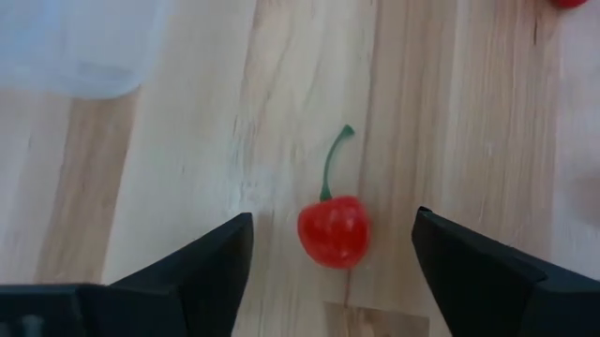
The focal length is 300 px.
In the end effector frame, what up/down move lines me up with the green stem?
Up 2.7 cm
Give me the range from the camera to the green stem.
12.5 cm
